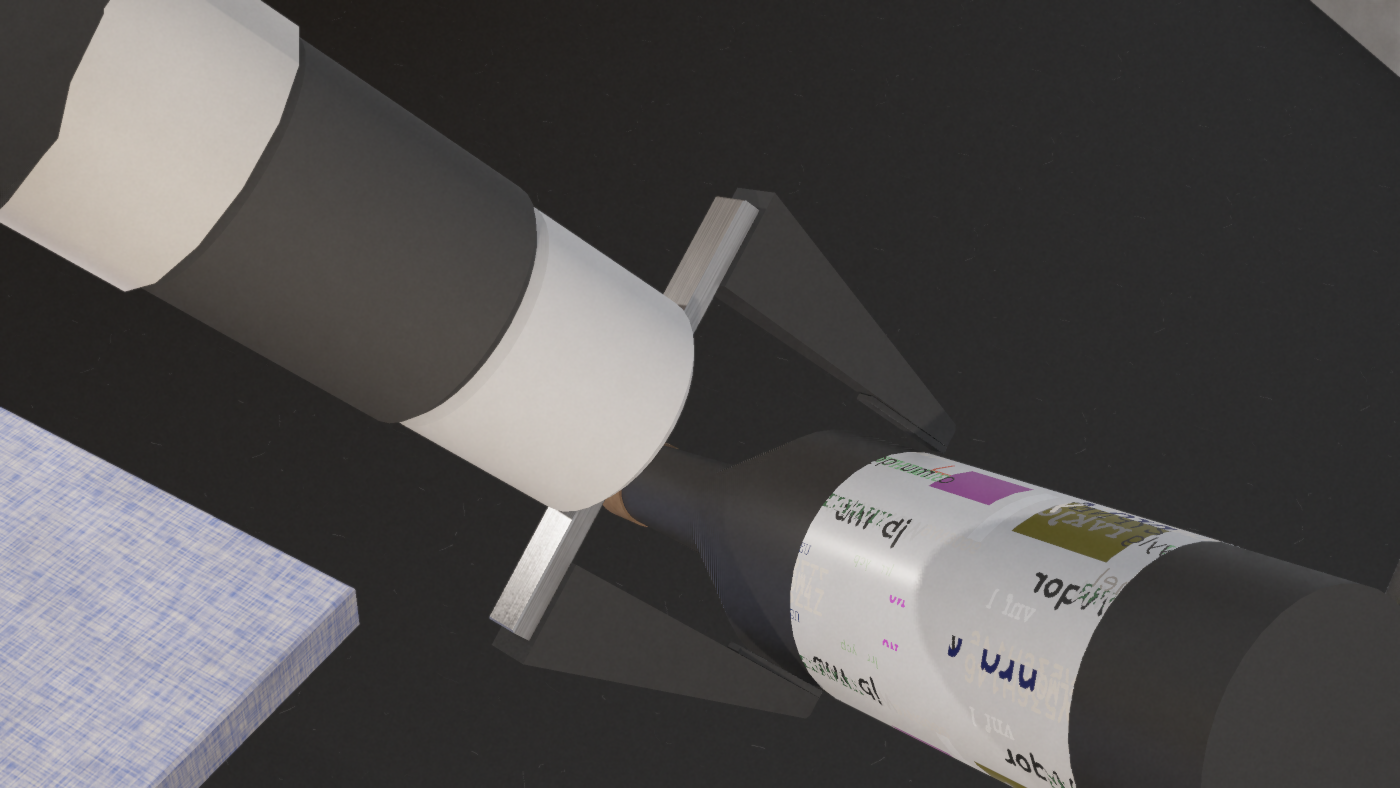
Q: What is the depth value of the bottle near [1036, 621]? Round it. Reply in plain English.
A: 0.4 m or so.
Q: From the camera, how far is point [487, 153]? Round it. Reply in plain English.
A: Looks like 2.5 m.
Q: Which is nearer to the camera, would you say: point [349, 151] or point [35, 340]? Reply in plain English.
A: It's point [349, 151].
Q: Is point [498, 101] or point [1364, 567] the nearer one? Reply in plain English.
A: The nearer one is point [1364, 567].
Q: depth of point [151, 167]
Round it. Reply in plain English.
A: Estimated at 0.4 m.
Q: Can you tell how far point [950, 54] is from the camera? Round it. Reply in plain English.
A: That's 2.8 m.
